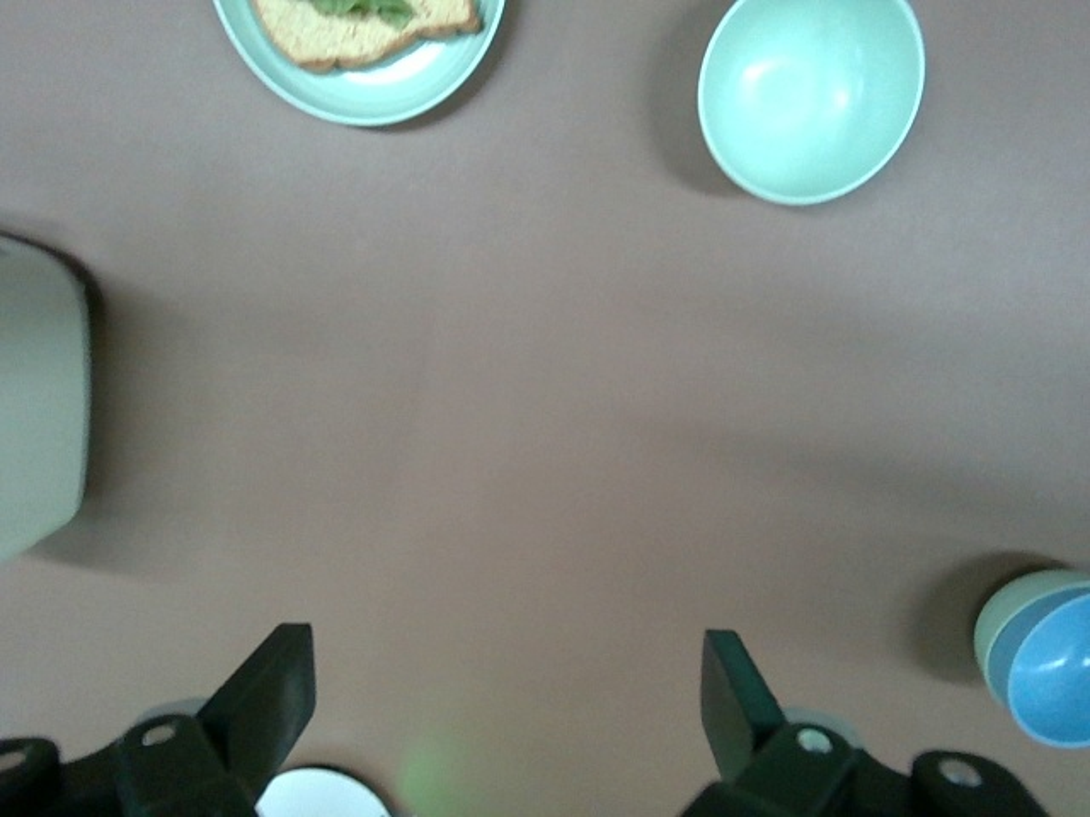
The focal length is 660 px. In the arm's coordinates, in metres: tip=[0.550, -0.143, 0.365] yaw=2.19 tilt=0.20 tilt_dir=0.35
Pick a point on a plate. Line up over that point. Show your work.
Plate: at (387, 92)
Going straight down, the gripper lands at: (562, 361)
Gap right in the picture ≈ -0.118 m
Gap up in the picture ≈ 0.196 m
Picture right, in the arm's axes = (cos(yaw), sin(yaw)) = (cos(2.19), sin(2.19)) = (-0.580, 0.814)
Picture up, in the arm's axes = (-sin(yaw), cos(yaw)) = (-0.814, -0.580)
Move = gap right * picture right + gap up * picture up = -0.118 * (-0.580, 0.814) + 0.196 * (-0.814, -0.580) = (-0.091, -0.210) m
New position = tip + move = (0.550, -0.143) + (-0.091, -0.210) = (0.459, -0.353) m
Distance to move = sqrt((-0.091)^2 + (-0.210)^2) = 0.229 m
Already lined up (within 0.02 m)? 0.229 >= 0.02, so no
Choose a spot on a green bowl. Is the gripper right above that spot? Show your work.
Green bowl: at (811, 84)
Going straight down, the gripper lands at: (562, 361)
Gap right in the picture ≈ 0.172 m
Gap up in the picture ≈ 0.193 m
Picture right, in the arm's axes = (cos(yaw), sin(yaw)) = (cos(2.19), sin(2.19)) = (-0.580, 0.814)
Picture up, in the arm's axes = (-sin(yaw), cos(yaw)) = (-0.814, -0.580)
Move = gap right * picture right + gap up * picture up = 0.172 * (-0.580, 0.814) + 0.193 * (-0.814, -0.580) = (-0.257, 0.028) m
New position = tip + move = (0.550, -0.143) + (-0.257, 0.028) = (0.293, -0.115) m
Distance to move = sqrt((-0.257)^2 + 0.028^2) = 0.259 m
Lined up (within 0.02 m)? 0.259 >= 0.02, so no
